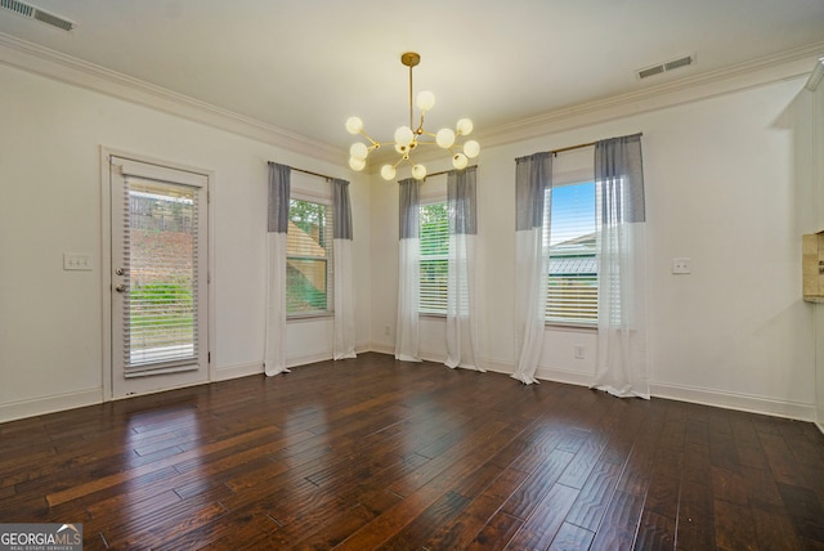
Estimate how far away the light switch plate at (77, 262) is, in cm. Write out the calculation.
Opposite edges: (62, 261), (92, 262)
Real span ≈ 25.0 cm
Span in the image = √((92 - 62)² + (262 - 261)²) = 30 px
Focal length ≈ 380 px
Depth = focal length × real span / span in the image = 380 × 25.0 / 30 = 316.7 cm
